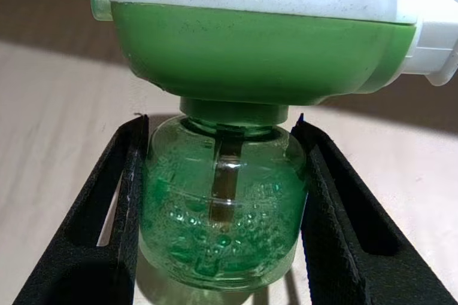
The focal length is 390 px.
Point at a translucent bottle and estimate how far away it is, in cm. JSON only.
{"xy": [224, 195], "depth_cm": 10.2}
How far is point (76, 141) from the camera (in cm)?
16.8
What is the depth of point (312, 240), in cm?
10.2
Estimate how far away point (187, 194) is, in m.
0.104
